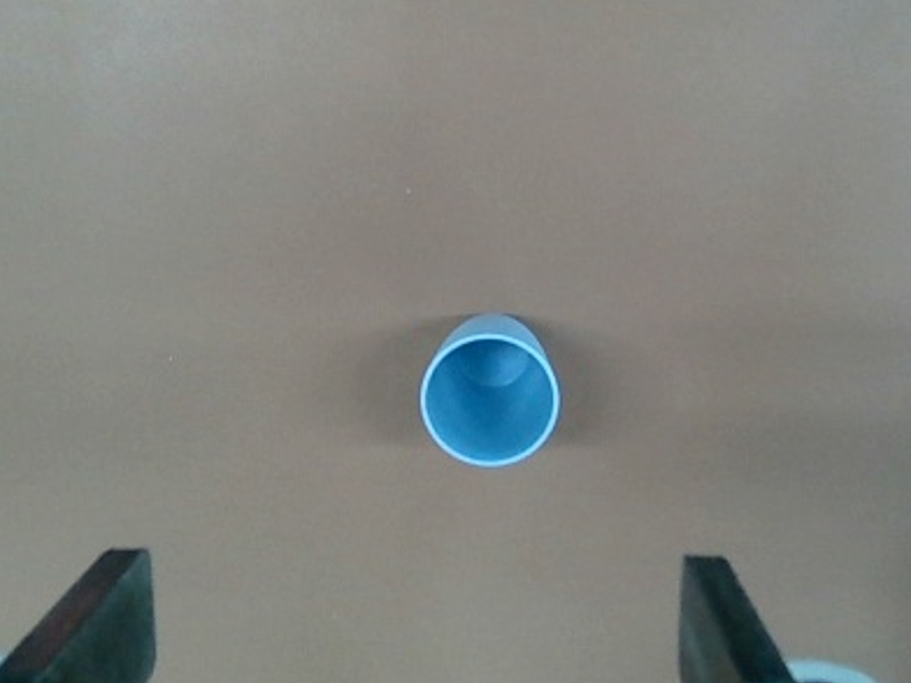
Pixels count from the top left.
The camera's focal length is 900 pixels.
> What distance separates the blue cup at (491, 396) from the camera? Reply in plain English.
The camera sees the blue cup at (491, 396) at a depth of 23.3 inches.
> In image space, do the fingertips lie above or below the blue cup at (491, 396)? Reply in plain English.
The fingertips appear below the blue cup at (491, 396) in the 2D image.
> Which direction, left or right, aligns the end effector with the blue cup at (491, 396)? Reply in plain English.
Relative to the gripper, the blue cup at (491, 396) is on the right.
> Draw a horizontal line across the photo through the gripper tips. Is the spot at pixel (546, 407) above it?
Yes.
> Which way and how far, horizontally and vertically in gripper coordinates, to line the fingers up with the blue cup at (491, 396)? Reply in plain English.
The alignment correction needed for the blue cup at (491, 396) in the tool frame is 0.8 inches right and 3.4 inches down.
